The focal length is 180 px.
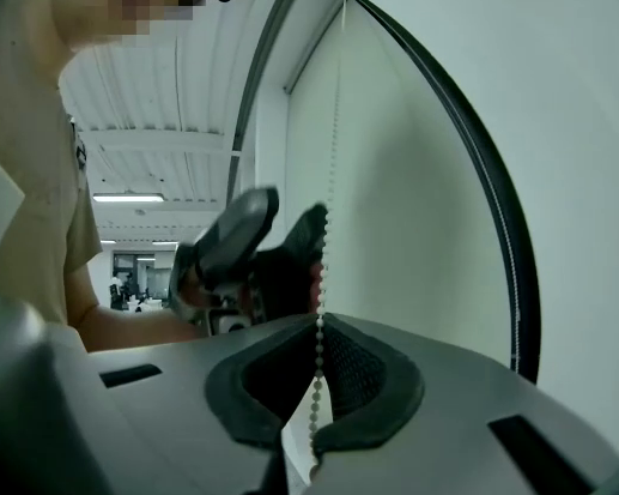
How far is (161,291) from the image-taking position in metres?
5.74

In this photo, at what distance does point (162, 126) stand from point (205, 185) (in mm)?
1371

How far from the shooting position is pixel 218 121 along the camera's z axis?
60.47 inches

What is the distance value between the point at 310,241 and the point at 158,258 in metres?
7.85

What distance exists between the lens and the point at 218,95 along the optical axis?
1218 mm

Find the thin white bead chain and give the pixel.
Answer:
[320, 326]

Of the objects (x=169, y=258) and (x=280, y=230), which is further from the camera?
(x=169, y=258)

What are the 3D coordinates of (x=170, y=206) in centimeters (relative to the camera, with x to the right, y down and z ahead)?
(-270.5, -72.1, 299.4)

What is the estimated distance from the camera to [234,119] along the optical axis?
4.430 feet

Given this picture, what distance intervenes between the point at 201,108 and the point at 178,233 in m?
4.60

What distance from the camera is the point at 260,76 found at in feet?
3.27

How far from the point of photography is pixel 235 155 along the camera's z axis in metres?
1.85

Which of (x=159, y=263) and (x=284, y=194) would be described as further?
(x=159, y=263)

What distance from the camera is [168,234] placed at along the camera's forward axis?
15.506 feet

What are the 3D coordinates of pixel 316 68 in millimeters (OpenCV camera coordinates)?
(26, -942, 695)

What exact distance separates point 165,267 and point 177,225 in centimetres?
245.7

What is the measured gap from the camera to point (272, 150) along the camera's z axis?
0.88 m
